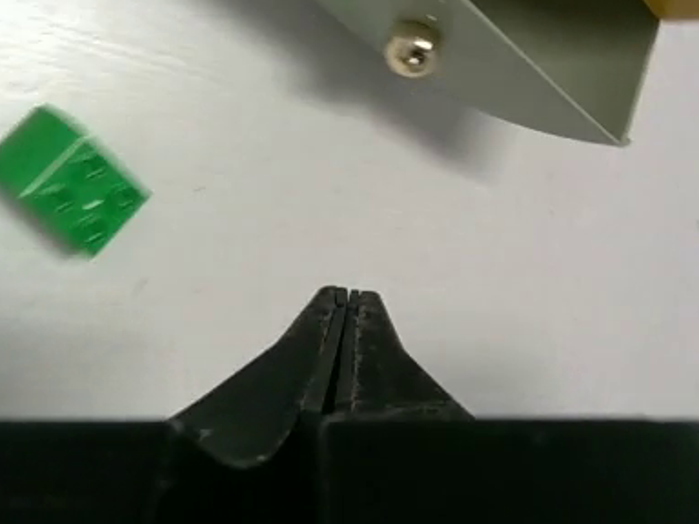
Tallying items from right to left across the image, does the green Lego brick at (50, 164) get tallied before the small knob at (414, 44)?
no
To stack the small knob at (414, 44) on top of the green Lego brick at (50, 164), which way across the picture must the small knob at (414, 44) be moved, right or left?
left
